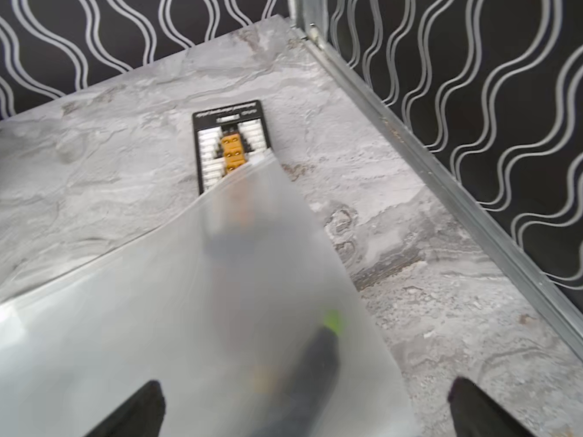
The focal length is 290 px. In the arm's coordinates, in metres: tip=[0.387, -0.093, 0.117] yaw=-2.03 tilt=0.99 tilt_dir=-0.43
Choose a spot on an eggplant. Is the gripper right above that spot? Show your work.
Eggplant: pixel (315, 363)
Spot straight below the gripper: (318, 405)
Error right in the image ≈ -0.003 m
Error up in the image ≈ 0.023 m
Image right, in the arm's axes = (cos(yaw), sin(yaw)) = (cos(-2.03), sin(-2.03)) = (-0.443, -0.896)
Image up, in the arm's axes = (-sin(yaw), cos(yaw)) = (0.896, -0.443)
Move = error right × image right + error up × image up = -0.003 × (-0.443, -0.896) + 0.023 × (0.896, -0.443) = (0.022, -0.008) m
New position = tip + move = (0.387, -0.093) + (0.022, -0.008) = (0.409, -0.101) m
Length of the move = √(0.022² + (-0.008)²) = 0.023 m
Lined up (within 0.02 m)? 0.023 ≥ 0.02, so no
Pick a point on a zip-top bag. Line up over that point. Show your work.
Zip-top bag: pixel (110, 314)
Spot straight below the gripper: (318, 405)
Error right in the image ≈ -0.158 m
Error up in the image ≈ 0.055 m
Image right, in the arm's axes = (cos(yaw), sin(yaw)) = (cos(-2.03), sin(-2.03)) = (-0.443, -0.896)
Image up, in the arm's axes = (-sin(yaw), cos(yaw)) = (0.896, -0.443)
Move = error right × image right + error up × image up = -0.158 × (-0.443, -0.896) + 0.055 × (0.896, -0.443) = (0.119, 0.117) m
New position = tip + move = (0.387, -0.093) + (0.119, 0.117) = (0.506, 0.024) m
Length of the move = √(0.119² + 0.117²) = 0.167 m
Lined up before moving (within 0.02 m)? 0.167 ≥ 0.02, so no
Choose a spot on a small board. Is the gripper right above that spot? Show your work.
Small board: pixel (229, 129)
Spot straight below the gripper: (318, 405)
Error right in the image ≈ -0.083 m
Error up in the image ≈ 0.209 m
Image right, in the arm's axes = (cos(yaw), sin(yaw)) = (cos(-2.03), sin(-2.03)) = (-0.443, -0.896)
Image up, in the arm's axes = (-sin(yaw), cos(yaw)) = (0.896, -0.443)
Move = error right × image right + error up × image up = -0.083 × (-0.443, -0.896) + 0.209 × (0.896, -0.443) = (0.224, -0.018) m
New position = tip + move = (0.387, -0.093) + (0.224, -0.018) = (0.611, -0.111) m
Length of the move = √(0.224² + (-0.018)²) = 0.225 m
Lined up (within 0.02 m)? 0.225 ≥ 0.02, so no
